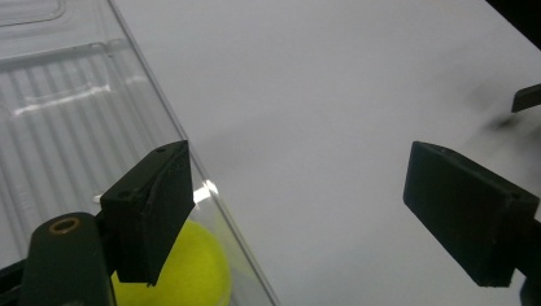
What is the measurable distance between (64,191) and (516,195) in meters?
0.224

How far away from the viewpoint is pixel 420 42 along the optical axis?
0.368 meters

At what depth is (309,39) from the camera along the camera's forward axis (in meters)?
0.308

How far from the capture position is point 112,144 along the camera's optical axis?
20.1 cm

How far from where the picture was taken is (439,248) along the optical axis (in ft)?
0.786

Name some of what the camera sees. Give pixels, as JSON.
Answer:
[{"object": "ball", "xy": [192, 270]}]

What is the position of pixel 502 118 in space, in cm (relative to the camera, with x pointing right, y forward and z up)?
(28.7, 34.6, 4.3)

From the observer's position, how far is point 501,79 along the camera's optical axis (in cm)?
38.3

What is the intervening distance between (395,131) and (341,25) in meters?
0.147

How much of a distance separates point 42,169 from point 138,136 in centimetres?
6.2

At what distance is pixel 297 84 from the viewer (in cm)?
27.5

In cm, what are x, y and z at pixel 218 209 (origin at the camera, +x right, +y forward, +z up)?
(-3.8, 20.3, -4.1)

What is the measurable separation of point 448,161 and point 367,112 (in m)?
0.212

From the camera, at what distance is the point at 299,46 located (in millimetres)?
299

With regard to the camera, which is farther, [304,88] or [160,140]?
[304,88]

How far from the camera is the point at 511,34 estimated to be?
44.5cm

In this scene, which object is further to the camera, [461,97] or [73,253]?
[461,97]

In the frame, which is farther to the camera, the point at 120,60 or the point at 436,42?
the point at 436,42
